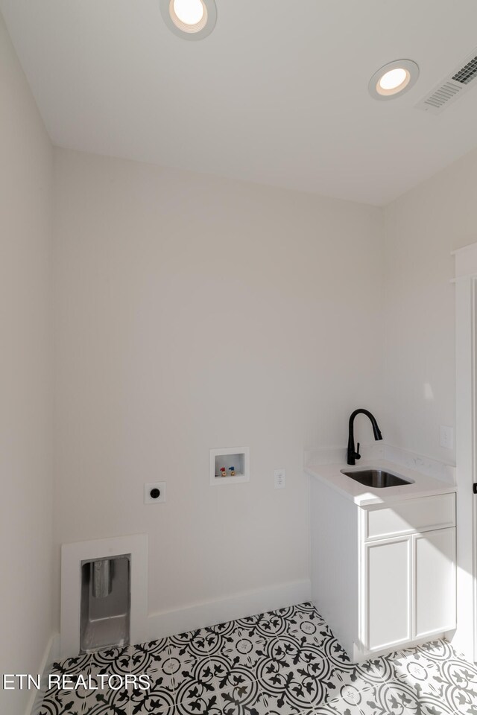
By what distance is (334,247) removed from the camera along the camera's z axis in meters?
2.49

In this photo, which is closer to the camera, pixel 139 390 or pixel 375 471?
pixel 139 390

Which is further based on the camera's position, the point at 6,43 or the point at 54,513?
the point at 54,513

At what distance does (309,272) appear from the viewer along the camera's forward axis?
2.42 meters

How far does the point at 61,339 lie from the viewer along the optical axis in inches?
75.5

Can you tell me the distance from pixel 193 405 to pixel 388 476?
1.36 meters

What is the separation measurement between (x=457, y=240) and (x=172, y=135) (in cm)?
167

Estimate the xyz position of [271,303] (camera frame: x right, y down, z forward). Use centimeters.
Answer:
(21, -35, 232)

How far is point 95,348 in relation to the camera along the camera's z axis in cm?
197

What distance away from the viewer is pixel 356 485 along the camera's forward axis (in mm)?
2041

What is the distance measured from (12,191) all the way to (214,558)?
83.7 inches

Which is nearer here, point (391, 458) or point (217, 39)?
point (217, 39)

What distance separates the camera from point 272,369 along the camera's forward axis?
2.31 metres

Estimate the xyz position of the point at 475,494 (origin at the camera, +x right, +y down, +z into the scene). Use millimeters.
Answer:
(1276, 742, 1937)

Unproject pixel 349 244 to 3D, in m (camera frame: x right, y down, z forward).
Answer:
(0.79, -0.80, 2.54)

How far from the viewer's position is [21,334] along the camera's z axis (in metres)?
1.42

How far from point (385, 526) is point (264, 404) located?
94cm

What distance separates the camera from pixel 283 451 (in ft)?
7.64

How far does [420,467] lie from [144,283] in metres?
2.04

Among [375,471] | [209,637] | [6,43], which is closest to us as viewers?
[6,43]

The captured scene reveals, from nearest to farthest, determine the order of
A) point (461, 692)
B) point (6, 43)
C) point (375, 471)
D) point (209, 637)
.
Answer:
1. point (6, 43)
2. point (461, 692)
3. point (209, 637)
4. point (375, 471)

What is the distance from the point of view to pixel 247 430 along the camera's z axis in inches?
88.7

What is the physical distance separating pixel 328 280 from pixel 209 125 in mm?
1206
